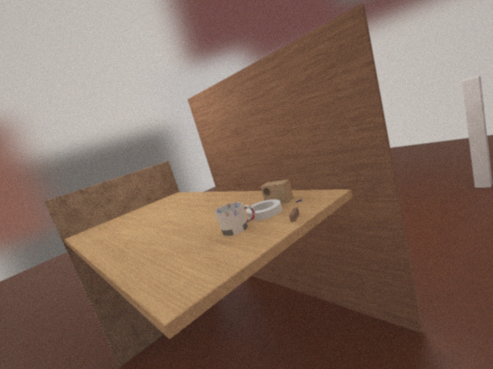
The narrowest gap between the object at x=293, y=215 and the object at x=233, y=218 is 11 centimeters.
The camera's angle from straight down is 79 deg.
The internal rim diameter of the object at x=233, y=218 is 8 centimeters.
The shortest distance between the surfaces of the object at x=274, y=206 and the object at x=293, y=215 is 7 centimeters.
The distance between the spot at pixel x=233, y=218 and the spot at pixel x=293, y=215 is 17 centimeters.
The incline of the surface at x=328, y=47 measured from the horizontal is 90 deg.
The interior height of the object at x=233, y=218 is 6 centimeters.
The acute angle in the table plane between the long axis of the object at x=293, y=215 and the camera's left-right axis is 68 deg.
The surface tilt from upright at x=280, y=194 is 0 deg.
